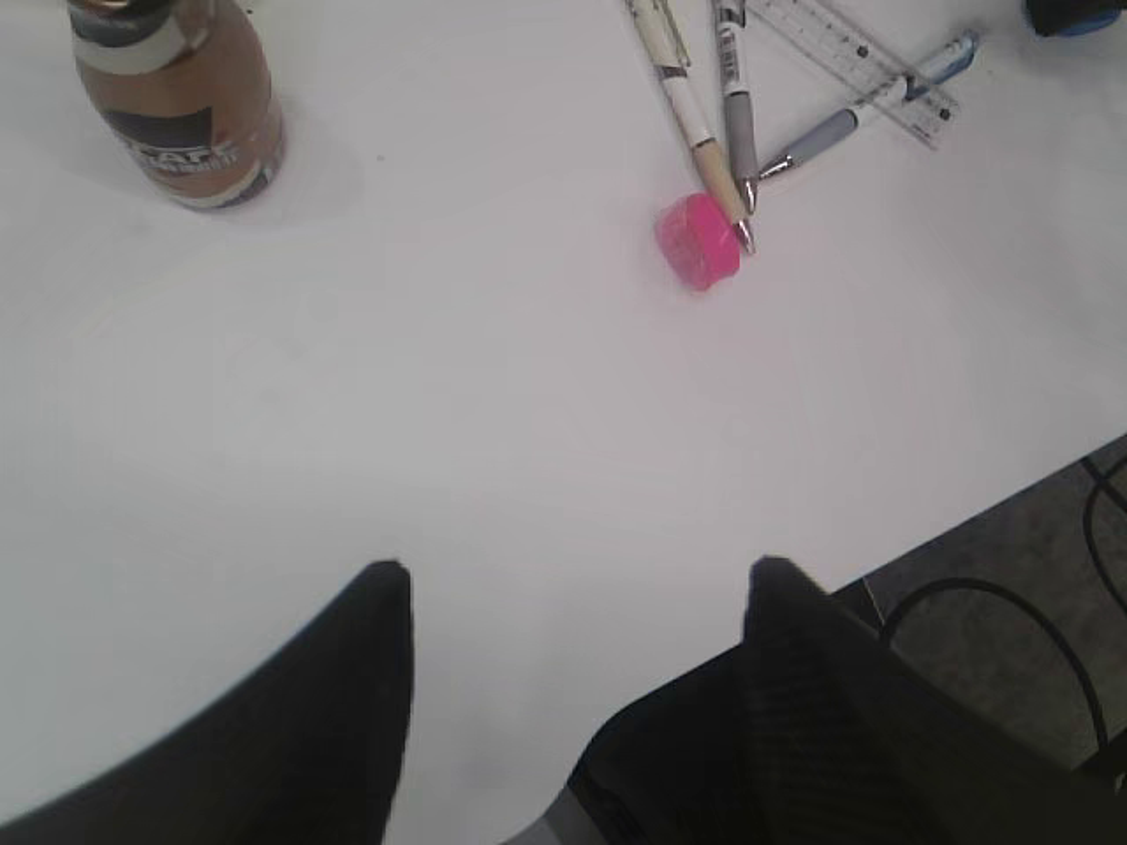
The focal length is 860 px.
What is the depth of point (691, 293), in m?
0.39
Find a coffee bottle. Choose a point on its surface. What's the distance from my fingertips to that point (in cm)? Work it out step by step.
Where the fingertips would meet: pixel (582, 621), depth ≈ 12.0 cm
Coffee bottle: pixel (178, 97), depth ≈ 26.5 cm
Ahead = object depth - fingertip depth = 26.5 - 12.0 = 14.5 cm
Right of the fingertips ≈ -12.0 cm
Down from the fingertips ≈ -12.2 cm
Distance = √(ahead² + right² + down²) = √(14.5² + (-12.0)² + (-12.2)²) = 22.4 cm
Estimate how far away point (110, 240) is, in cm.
34.5
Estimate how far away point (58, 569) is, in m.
0.33
